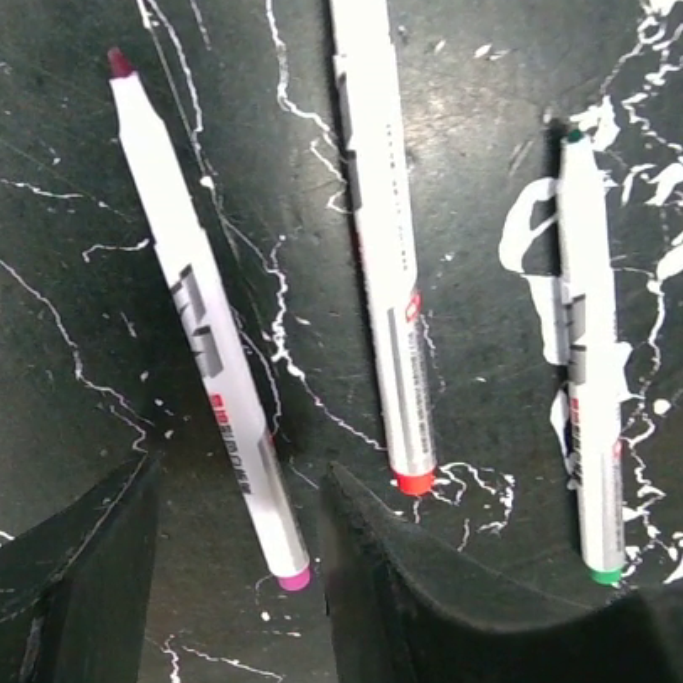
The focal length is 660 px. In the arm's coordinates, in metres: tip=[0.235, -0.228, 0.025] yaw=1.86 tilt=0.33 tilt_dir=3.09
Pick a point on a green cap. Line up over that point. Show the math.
Green cap: pixel (609, 579)
Spot straight below the gripper: (235, 465)
Offset right in the picture ≈ 0.105 m
Offset up in the picture ≈ -0.051 m
Picture right, in the arm's axes = (cos(yaw), sin(yaw)) = (cos(1.86), sin(1.86)) = (-0.285, 0.958)
Picture up, in the arm's axes = (-sin(yaw), cos(yaw)) = (-0.958, -0.285)
Move = offset right × picture right + offset up × picture up = 0.105 × (-0.285, 0.958) + (-0.051) × (-0.958, -0.285) = (0.019, 0.115) m
New position = tip + move = (0.235, -0.228) + (0.019, 0.115) = (0.254, -0.113) m
Length of the move = √(0.019² + 0.115²) = 0.117 m
Lined up to begin with (within 0.02 m)? 0.117 ≥ 0.02, so no
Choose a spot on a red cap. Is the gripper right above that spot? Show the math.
Red cap: pixel (421, 483)
Spot straight below the gripper: (235, 465)
Offset right in the picture ≈ 0.044 m
Offset up in the picture ≈ -0.009 m
Picture right, in the arm's axes = (cos(yaw), sin(yaw)) = (cos(1.86), sin(1.86)) = (-0.285, 0.958)
Picture up, in the arm's axes = (-sin(yaw), cos(yaw)) = (-0.958, -0.285)
Move = offset right × picture right + offset up × picture up = 0.044 × (-0.285, 0.958) + (-0.009) × (-0.958, -0.285) = (-0.004, 0.045) m
New position = tip + move = (0.235, -0.228) + (-0.004, 0.045) = (0.231, -0.183) m
Length of the move = √((-0.004)² + 0.045²) = 0.045 m
Lined up (within 0.02 m)? 0.045 ≥ 0.02, so no
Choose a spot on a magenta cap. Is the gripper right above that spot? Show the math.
Magenta cap: pixel (298, 581)
Spot straight below the gripper: (235, 465)
Offset right in the picture ≈ 0.015 m
Offset up in the picture ≈ -0.040 m
Picture right, in the arm's axes = (cos(yaw), sin(yaw)) = (cos(1.86), sin(1.86)) = (-0.285, 0.958)
Picture up, in the arm's axes = (-sin(yaw), cos(yaw)) = (-0.958, -0.285)
Move = offset right × picture right + offset up × picture up = 0.015 × (-0.285, 0.958) + (-0.040) × (-0.958, -0.285) = (0.034, 0.026) m
New position = tip + move = (0.235, -0.228) + (0.034, 0.026) = (0.269, -0.202) m
Length of the move = √(0.034² + 0.026²) = 0.043 m
Lined up (within 0.02 m)? 0.043 ≥ 0.02, so no
